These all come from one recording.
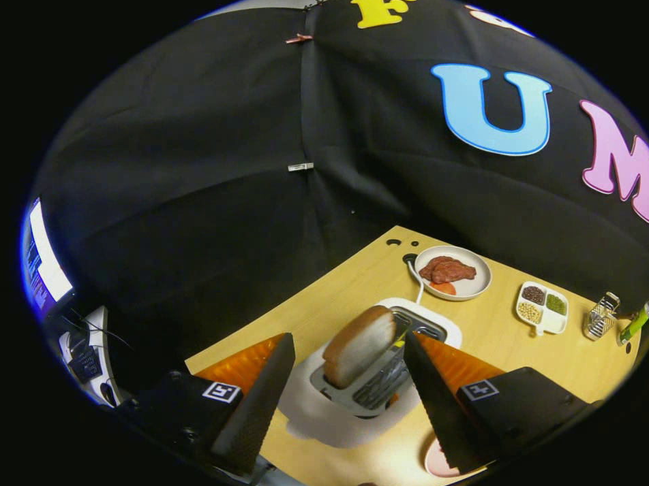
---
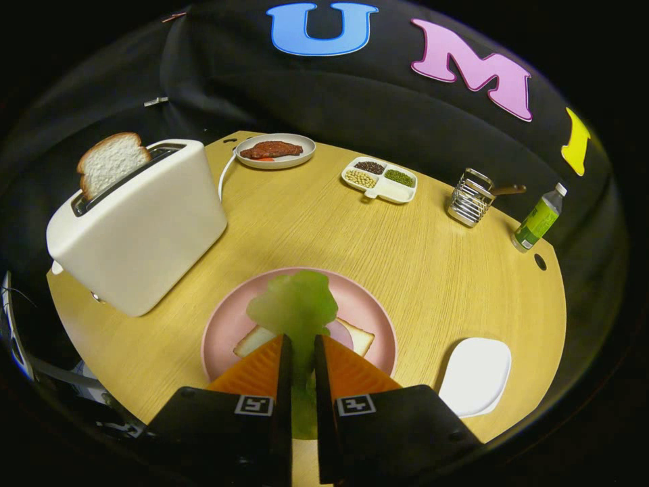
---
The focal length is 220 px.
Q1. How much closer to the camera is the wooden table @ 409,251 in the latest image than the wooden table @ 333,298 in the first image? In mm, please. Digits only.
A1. 161

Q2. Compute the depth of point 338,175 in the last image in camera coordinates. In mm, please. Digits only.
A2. 462

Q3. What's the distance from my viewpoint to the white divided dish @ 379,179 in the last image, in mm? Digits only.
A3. 432

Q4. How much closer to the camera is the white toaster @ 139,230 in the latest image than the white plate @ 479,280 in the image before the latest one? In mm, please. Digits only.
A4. 279

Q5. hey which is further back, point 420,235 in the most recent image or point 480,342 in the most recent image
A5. point 420,235 in the most recent image

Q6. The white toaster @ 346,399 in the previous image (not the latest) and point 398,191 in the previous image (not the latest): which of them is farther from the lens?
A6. point 398,191 in the previous image (not the latest)

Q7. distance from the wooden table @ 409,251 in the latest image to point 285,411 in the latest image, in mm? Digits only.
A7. 303

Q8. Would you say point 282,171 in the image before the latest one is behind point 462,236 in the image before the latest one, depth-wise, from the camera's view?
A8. Yes

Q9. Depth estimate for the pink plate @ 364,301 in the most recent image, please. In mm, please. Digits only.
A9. 237

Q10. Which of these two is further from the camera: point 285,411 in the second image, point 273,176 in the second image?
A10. point 273,176 in the second image

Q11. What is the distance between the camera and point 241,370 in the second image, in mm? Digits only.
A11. 86

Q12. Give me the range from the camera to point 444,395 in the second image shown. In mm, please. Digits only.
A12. 162

